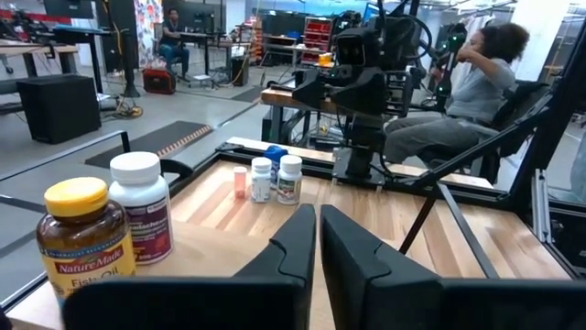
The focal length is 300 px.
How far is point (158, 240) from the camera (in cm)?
36.0
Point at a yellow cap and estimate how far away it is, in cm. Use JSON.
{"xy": [76, 196], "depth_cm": 25.5}
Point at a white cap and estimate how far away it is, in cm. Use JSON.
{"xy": [135, 166], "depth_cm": 32.5}
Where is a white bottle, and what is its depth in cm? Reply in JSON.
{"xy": [139, 188], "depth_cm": 33.1}
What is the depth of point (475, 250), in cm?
23.5
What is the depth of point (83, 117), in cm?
287.8
